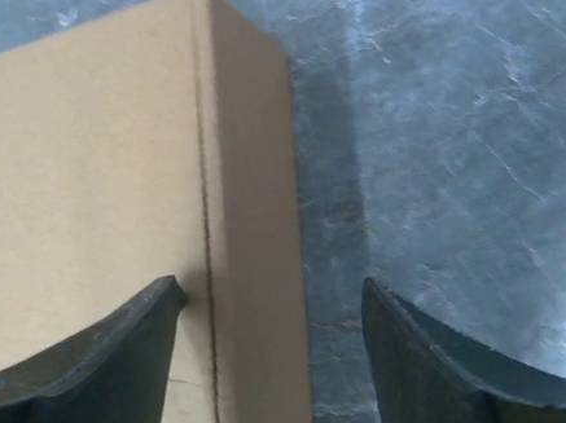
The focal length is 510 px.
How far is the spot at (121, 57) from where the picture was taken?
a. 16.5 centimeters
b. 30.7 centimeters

a

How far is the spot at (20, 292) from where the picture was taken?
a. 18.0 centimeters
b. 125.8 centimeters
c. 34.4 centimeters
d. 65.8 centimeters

a

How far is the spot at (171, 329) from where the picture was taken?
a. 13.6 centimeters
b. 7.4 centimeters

a

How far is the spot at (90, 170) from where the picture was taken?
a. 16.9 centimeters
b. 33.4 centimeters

a

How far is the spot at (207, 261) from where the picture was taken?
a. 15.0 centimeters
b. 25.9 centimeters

a

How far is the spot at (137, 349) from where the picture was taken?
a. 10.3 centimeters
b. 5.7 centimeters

a

